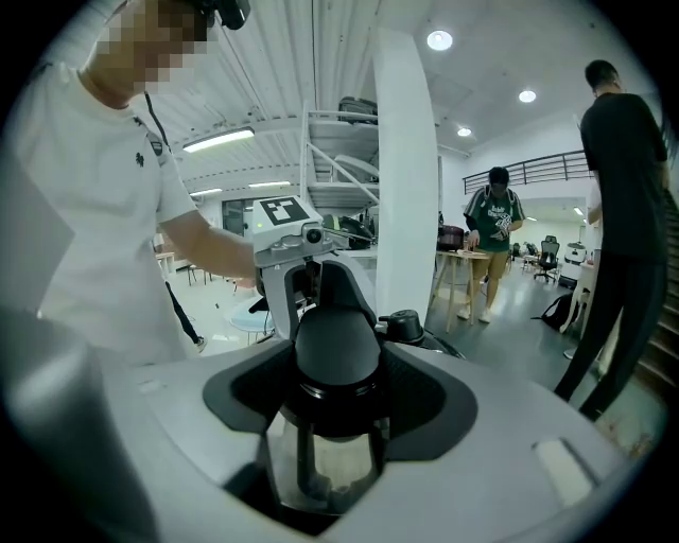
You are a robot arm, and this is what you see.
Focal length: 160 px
what is distance of the point at column 471, row 314 to the camera
Give it in meters. Roughly is fine.
1.3 m
what is distance of the point at column 348, row 211 to the camera
Give it in meters. Roughly is fine.
2.0 m
what is distance of the point at column 232, row 323 to the camera
Give it in meters. Roughly is fine.
0.8 m
what is distance of the point at column 380, row 254 to the camera
Give it in meters. Roughly is fine.
0.9 m
what is distance of the point at column 249, row 161 to the camera
Give it in meters. Roughly is fine.
3.1 m
what is distance of the point at column 412, row 290 to the camera
Give it in meters. Roughly is fine.
0.8 m
